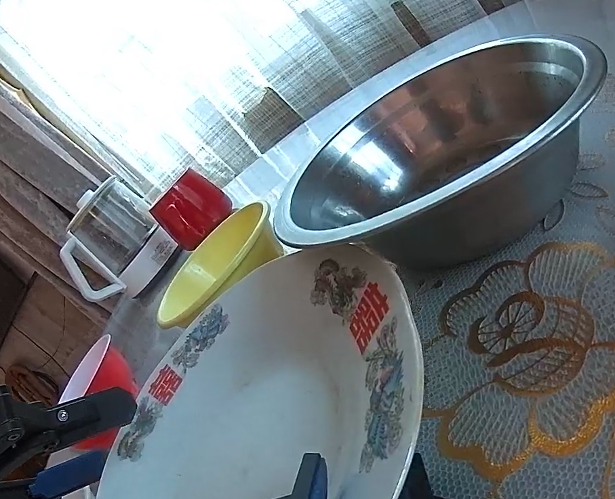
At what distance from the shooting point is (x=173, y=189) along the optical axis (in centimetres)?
50.0

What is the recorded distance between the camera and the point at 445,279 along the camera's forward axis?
173 millimetres

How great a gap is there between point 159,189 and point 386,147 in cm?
91.5

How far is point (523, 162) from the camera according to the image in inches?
4.67

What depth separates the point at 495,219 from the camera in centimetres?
14.1

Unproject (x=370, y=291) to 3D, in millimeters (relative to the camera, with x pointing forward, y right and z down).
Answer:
(144, 22, 15)

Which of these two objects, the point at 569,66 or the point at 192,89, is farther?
the point at 192,89

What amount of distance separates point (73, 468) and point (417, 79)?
1.011ft

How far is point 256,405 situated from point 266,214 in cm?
12.9

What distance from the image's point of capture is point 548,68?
0.169 meters

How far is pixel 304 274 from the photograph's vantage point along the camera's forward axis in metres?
0.189

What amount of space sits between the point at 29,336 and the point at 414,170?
179.8cm

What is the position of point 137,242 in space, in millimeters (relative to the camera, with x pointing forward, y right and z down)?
(607, -261, -23)

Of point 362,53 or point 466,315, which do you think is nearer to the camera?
point 466,315

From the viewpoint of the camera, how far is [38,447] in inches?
5.01

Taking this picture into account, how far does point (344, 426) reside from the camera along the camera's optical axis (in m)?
0.137

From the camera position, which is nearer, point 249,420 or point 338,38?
point 249,420
